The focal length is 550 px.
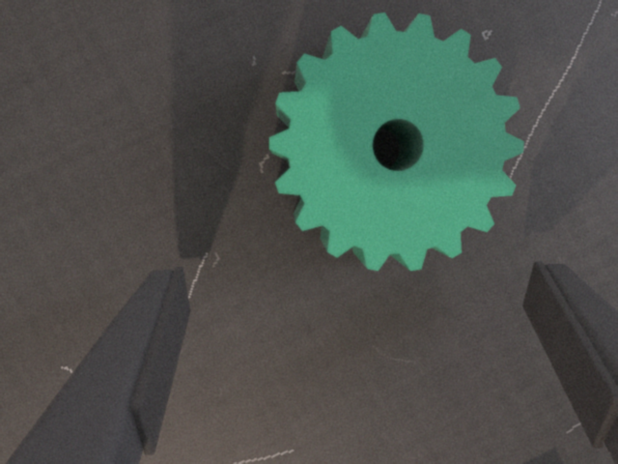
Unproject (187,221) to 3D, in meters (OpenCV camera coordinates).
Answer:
(-0.028, -0.002, 0.125)

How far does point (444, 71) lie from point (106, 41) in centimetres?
7.3

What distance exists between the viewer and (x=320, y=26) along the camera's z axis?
0.400ft

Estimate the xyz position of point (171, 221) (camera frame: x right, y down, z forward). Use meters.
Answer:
(-0.032, -0.002, 0.125)

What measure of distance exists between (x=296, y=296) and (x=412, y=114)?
0.050 meters

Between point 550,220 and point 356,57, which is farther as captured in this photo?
point 550,220

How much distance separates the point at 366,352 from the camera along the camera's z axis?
13.0 cm

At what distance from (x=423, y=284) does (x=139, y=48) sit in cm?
8.4

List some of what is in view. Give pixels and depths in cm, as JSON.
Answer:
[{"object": "gear", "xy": [426, 128], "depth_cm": 10.4}]

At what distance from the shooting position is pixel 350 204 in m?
0.104

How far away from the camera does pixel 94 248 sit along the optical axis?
125 mm

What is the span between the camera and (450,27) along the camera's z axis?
12.3 cm

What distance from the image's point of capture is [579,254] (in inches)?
5.13

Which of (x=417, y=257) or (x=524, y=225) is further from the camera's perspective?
(x=524, y=225)

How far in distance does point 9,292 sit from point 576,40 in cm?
14.2

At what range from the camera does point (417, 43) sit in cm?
10.2

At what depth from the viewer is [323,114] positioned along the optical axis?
102 mm
